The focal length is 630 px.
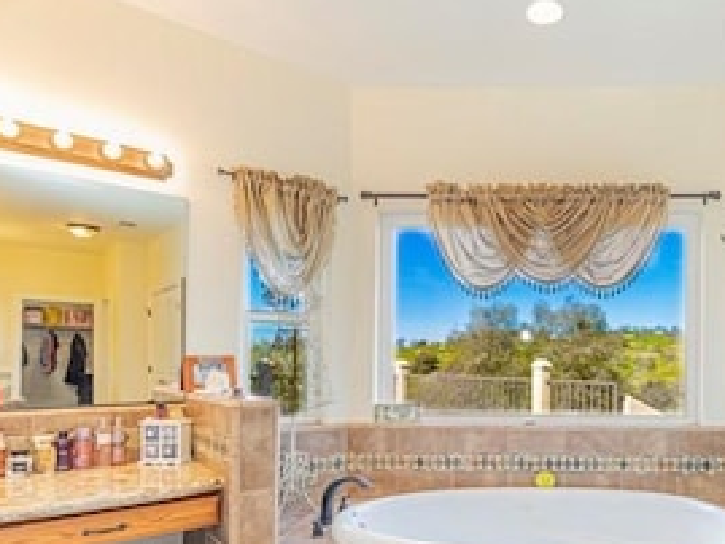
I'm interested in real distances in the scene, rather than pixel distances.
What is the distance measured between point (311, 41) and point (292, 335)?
1407mm

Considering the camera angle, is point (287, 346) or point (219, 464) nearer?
point (219, 464)

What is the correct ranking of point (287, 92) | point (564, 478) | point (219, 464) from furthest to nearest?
point (287, 92), point (564, 478), point (219, 464)

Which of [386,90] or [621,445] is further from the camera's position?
[386,90]

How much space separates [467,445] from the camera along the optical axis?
3172 millimetres

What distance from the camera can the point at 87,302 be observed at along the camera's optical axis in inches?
119

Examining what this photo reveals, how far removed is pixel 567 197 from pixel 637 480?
1.50 meters

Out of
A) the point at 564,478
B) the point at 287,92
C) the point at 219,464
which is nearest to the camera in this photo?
the point at 219,464

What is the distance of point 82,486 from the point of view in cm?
244

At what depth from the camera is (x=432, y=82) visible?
3.53 meters

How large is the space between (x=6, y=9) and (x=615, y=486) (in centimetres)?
320

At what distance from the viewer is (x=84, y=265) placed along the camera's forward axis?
306 cm

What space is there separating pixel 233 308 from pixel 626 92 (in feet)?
7.46

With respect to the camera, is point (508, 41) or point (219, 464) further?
point (508, 41)

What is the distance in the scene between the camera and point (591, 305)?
127 inches

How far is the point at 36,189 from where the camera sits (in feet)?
9.82

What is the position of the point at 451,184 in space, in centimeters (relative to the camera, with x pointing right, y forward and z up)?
(51, 342, 45)

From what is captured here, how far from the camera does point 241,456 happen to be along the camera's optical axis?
2.32m

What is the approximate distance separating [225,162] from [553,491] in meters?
2.20

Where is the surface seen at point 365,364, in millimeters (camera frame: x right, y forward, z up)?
(62, 3538, -520)

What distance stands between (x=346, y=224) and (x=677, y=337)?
6.18 ft

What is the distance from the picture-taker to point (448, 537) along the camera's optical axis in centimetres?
290

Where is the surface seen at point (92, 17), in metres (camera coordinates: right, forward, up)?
(-0.98, 3.14, 0.98)
